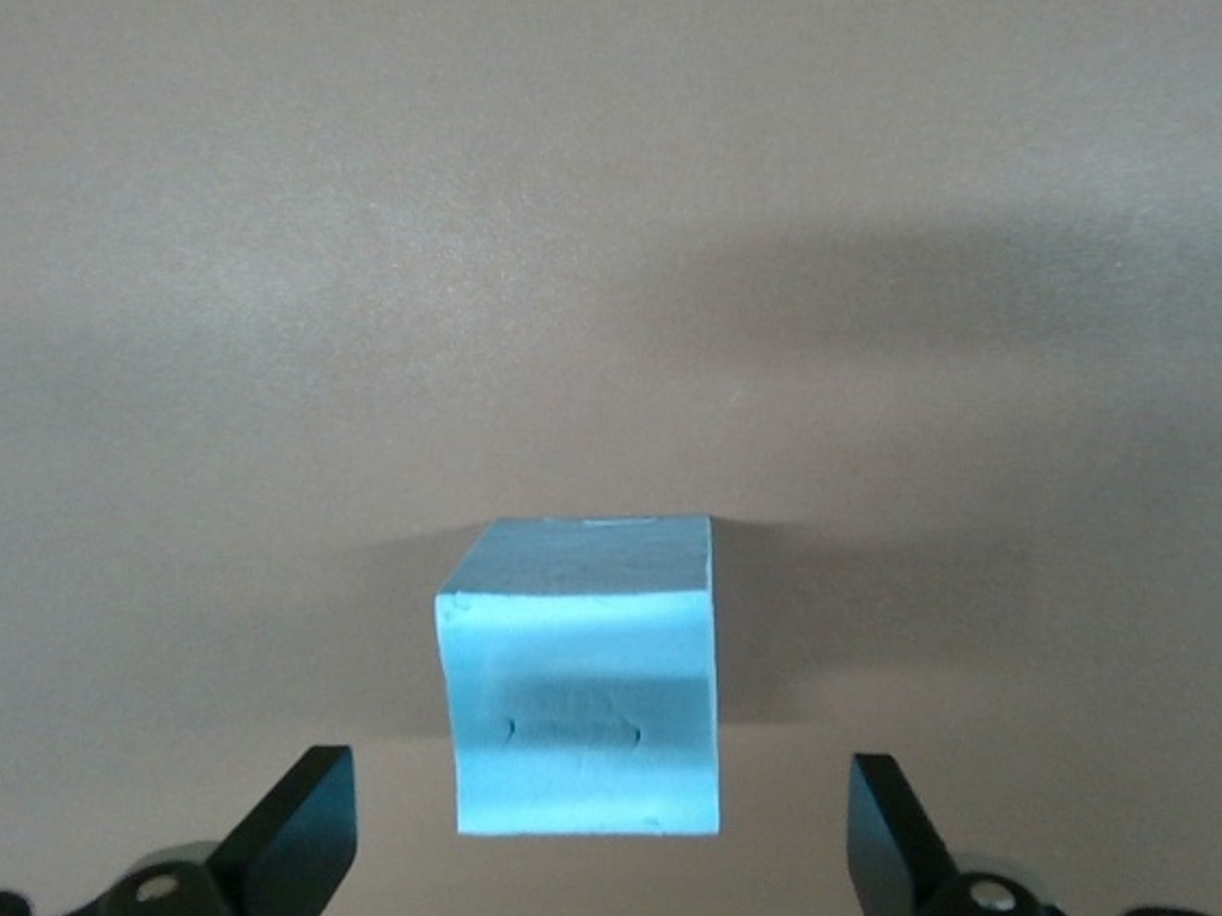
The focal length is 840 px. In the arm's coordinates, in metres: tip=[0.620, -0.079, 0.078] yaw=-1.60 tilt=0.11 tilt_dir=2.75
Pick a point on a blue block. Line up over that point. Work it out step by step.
Blue block: at (574, 621)
Where the gripper would land: (611, 756)
Error right in the image: about -0.007 m
Error up in the image: about 0.031 m
Image right, in the arm's axes = (cos(yaw), sin(yaw)) = (cos(-1.60), sin(-1.60)) = (-0.029, -1.000)
Image up, in the arm's axes = (-sin(yaw), cos(yaw)) = (1.000, -0.029)
Move = error right * image right + error up * image up = -0.007 * (-0.029, -1.000) + 0.031 * (1.000, -0.029) = (0.031, 0.006) m
New position = tip + move = (0.620, -0.079) + (0.031, 0.006) = (0.651, -0.073) m
Distance to move = sqrt(0.031^2 + 0.006^2) = 0.032 m
Lined up before the move (within 0.02 m)? 0.032 >= 0.02, so no
